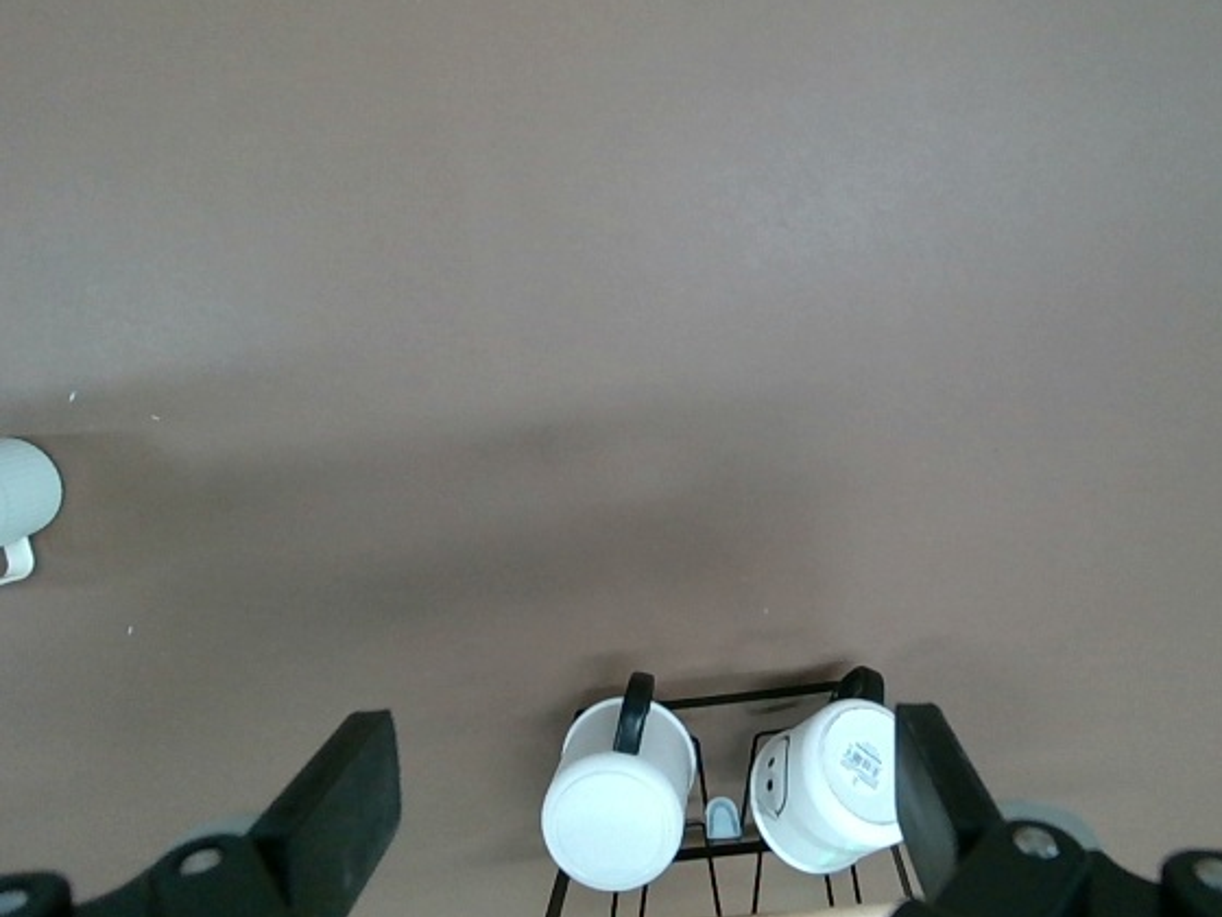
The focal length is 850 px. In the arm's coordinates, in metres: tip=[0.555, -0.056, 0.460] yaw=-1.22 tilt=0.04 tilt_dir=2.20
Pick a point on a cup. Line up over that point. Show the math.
Cup: at (618, 793)
Where the gripper would land: (705, 417)
Error right in the picture ≈ -0.052 m
Error up in the picture ≈ -0.207 m
Picture right, in the arm's axes = (cos(yaw), sin(yaw)) = (cos(-1.22), sin(-1.22)) = (0.344, -0.939)
Picture up, in the arm's axes = (-sin(yaw), cos(yaw)) = (0.939, 0.344)
Move = error right × picture right + error up × picture up = -0.052 × (0.344, -0.939) + (-0.207) × (0.939, 0.344) = (-0.212, -0.022) m
Goal = tip + move = (0.555, -0.056) + (-0.212, -0.022) = (0.343, -0.078) m
Distance to move = √((-0.212)² + (-0.022)²) = 0.213 m
Already lined up (within 0.02 m)? 0.213 ≥ 0.02, so no
